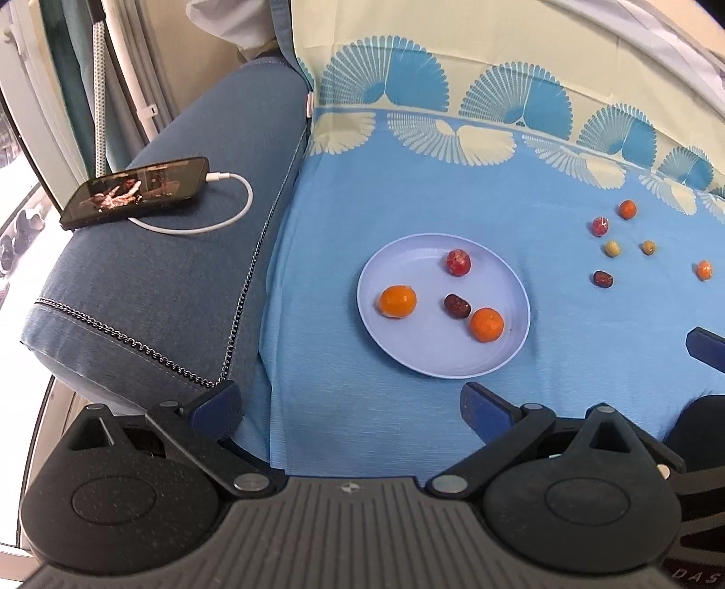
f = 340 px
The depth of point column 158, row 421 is 7.7 centimeters.
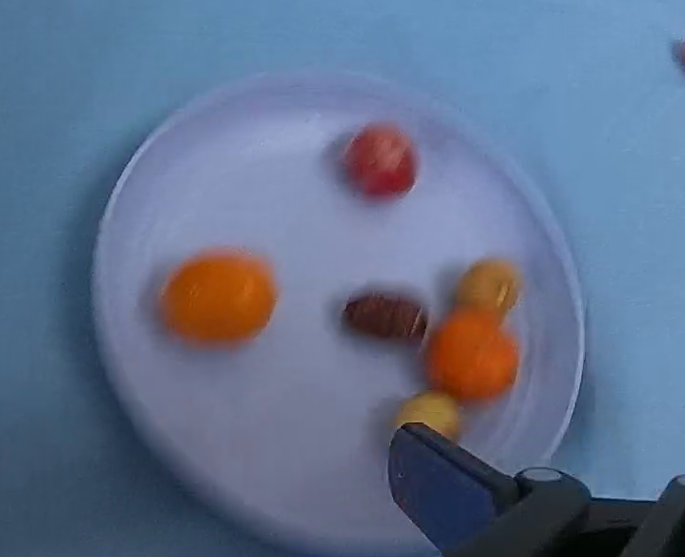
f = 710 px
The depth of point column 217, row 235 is 27.1 centimeters.
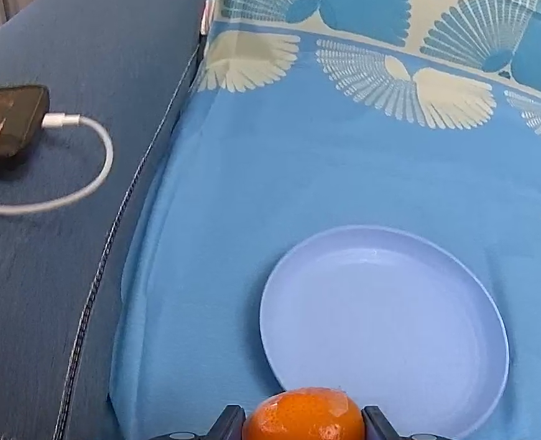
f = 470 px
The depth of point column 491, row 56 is 61.7 centimeters.
